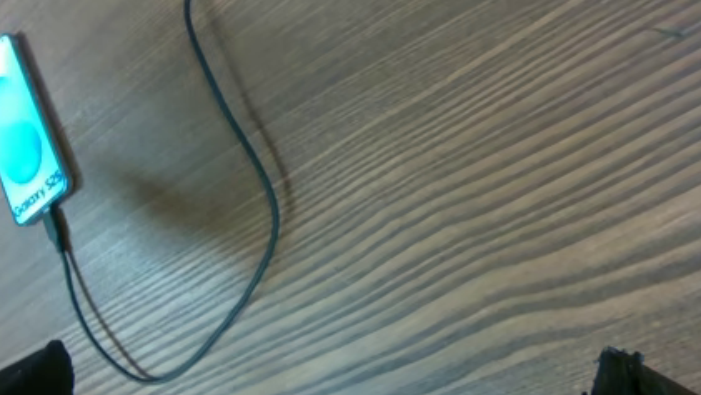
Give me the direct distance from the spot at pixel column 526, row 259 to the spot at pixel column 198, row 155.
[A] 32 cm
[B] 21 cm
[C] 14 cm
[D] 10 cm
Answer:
B
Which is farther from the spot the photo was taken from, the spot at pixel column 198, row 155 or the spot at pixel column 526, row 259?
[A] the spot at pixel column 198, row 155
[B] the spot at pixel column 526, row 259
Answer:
A
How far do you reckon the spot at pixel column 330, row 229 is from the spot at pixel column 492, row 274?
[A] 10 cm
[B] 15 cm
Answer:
A
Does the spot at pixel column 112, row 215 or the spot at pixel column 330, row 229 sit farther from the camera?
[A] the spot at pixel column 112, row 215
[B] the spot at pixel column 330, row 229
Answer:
A
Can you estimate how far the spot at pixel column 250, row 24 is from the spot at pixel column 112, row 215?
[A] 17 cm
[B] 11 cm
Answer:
A
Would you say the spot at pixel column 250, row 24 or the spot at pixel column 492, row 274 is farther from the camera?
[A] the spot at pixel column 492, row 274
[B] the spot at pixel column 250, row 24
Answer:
B
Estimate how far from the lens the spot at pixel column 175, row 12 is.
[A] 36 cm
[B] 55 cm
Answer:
A
